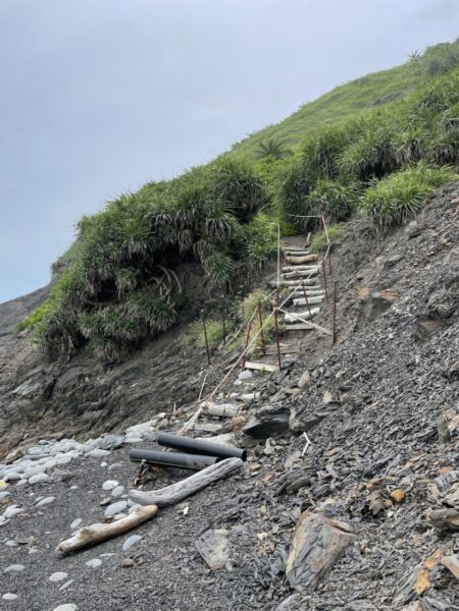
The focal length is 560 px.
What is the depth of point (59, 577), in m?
4.312
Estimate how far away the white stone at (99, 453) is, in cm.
703.9
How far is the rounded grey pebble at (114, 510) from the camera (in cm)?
529.7
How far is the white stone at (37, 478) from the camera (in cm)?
659.4
